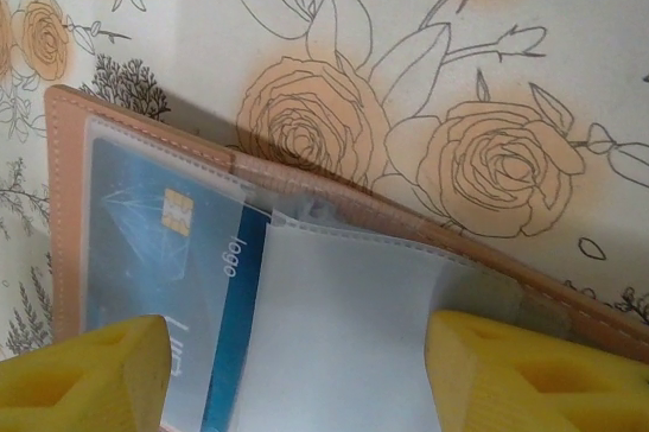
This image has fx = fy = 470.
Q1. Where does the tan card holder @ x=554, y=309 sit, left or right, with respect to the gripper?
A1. right

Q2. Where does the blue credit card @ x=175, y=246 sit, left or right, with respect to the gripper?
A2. left

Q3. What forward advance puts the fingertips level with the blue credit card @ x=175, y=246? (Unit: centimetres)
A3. 3

